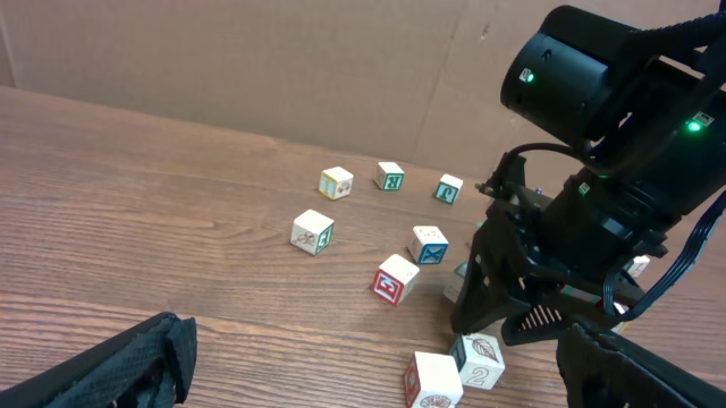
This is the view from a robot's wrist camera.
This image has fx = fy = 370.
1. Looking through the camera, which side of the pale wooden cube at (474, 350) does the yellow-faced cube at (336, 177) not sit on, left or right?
right
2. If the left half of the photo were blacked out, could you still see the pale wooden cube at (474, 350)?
yes
